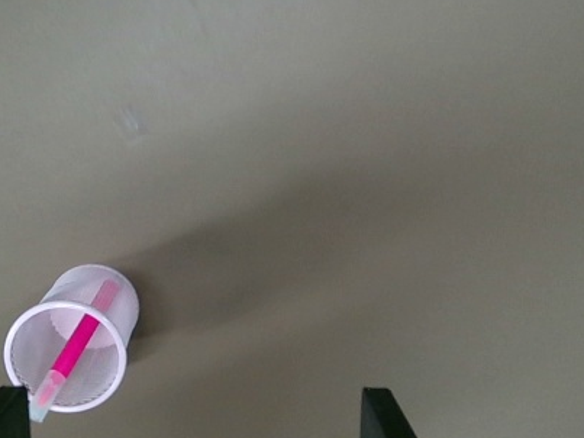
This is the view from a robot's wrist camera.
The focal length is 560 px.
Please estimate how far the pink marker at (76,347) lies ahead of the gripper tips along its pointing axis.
about 0.274 m
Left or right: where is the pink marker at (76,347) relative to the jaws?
left
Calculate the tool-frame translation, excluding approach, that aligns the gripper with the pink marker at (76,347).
0.115 m left, 0.089 m down
